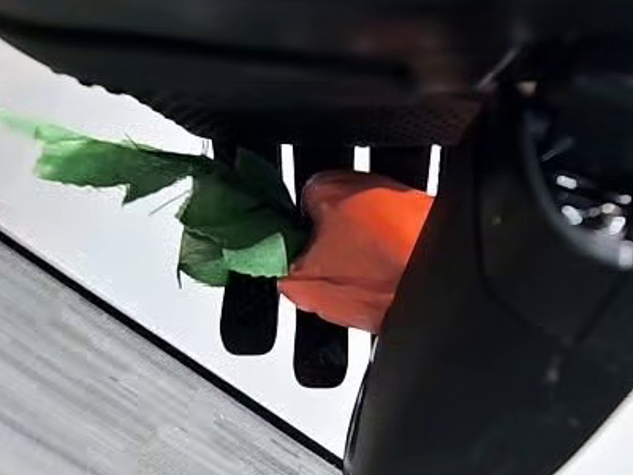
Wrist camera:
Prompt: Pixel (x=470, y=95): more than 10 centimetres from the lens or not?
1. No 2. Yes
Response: 1

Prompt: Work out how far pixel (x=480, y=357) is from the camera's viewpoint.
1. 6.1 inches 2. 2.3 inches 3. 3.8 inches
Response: 2

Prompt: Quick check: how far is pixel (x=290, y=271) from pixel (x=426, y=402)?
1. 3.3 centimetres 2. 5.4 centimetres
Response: 2

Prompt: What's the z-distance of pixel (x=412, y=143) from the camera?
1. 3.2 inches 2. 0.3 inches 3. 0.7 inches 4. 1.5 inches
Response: 1

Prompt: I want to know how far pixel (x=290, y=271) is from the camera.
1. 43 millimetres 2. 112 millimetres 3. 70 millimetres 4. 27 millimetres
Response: 2

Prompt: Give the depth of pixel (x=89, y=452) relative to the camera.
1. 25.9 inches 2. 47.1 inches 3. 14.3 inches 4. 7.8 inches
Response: 2

